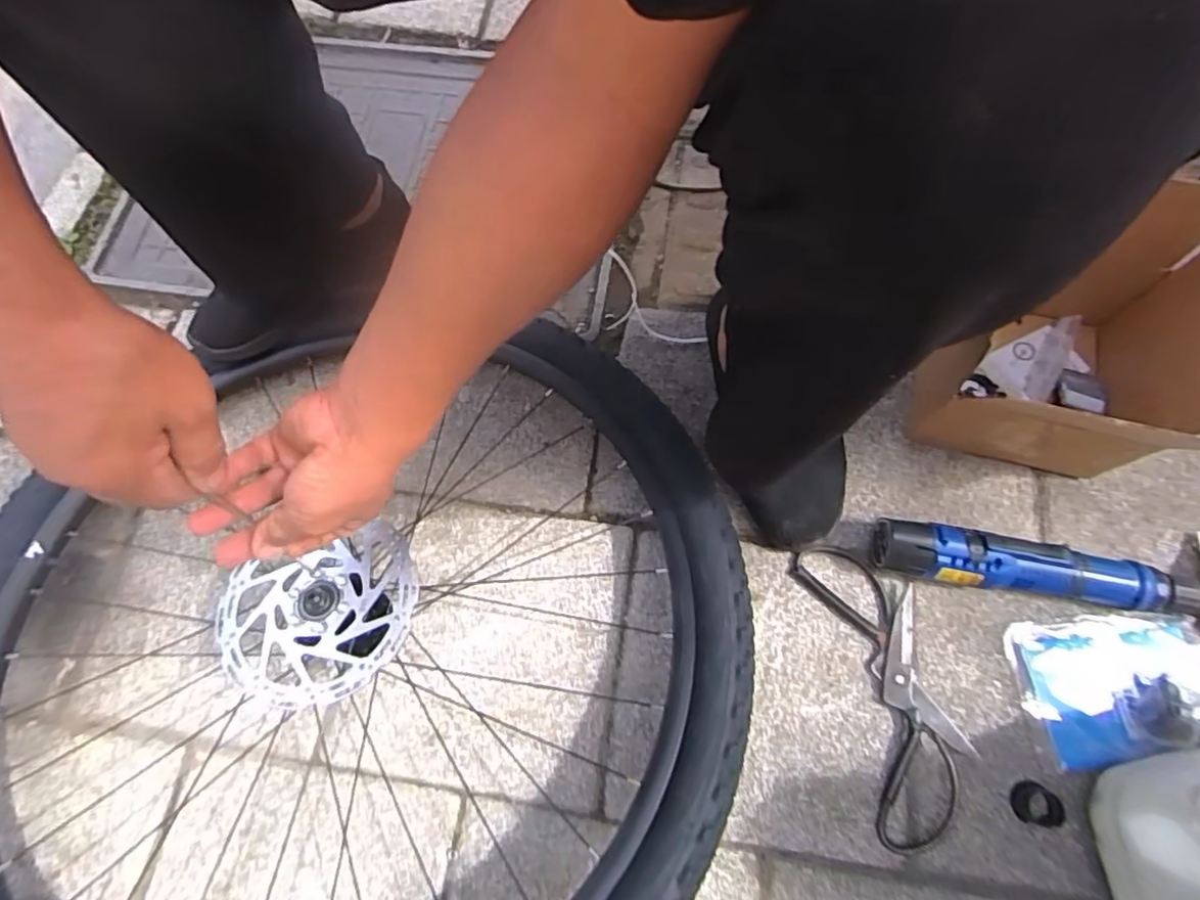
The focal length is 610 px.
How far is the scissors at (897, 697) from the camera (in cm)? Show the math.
Edges: (828, 545), (930, 846)
True size parallel to the image plane: about 27.6 cm
Apparent size = sqrt((930 - 828)^2 + (846 - 545)^2) = 318 px
Distance from the camera = focal length * true size / apparent size = 610 * 27.6 / 318 = 52.9 cm
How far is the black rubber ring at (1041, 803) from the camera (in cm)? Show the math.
Edges: (1009, 803), (1063, 804)
True size parallel to the image plane: about 4.3 cm
Apparent size = sqrt((1063 - 1009)^2 + (804 - 803)^2) = 54 px
Distance from the camera = focal length * true size / apparent size = 610 * 4.3 / 54 = 48.6 cm
